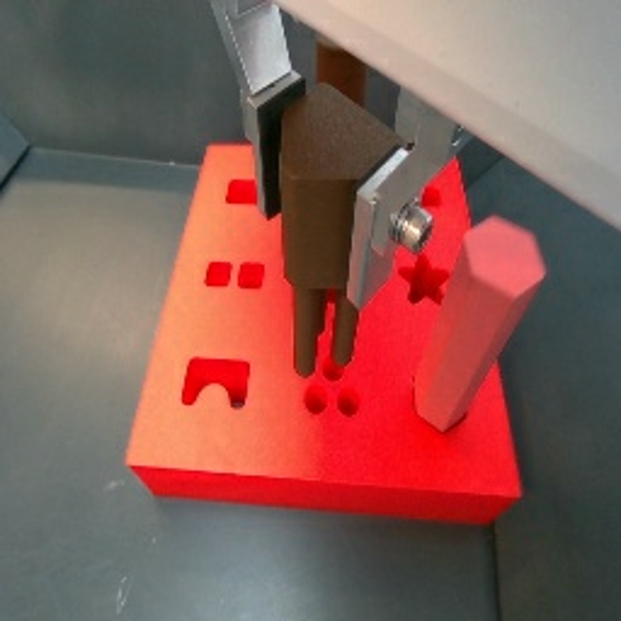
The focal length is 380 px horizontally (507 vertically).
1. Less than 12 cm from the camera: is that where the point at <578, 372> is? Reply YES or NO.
NO
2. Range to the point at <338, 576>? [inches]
The camera is 9.4 in from the point at <338, 576>.
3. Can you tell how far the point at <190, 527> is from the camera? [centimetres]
Roughly 25.3 cm.
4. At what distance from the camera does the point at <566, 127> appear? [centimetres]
That's 6.0 cm.
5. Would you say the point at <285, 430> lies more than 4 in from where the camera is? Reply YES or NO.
YES
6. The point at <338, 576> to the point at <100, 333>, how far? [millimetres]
Close to 241 mm.
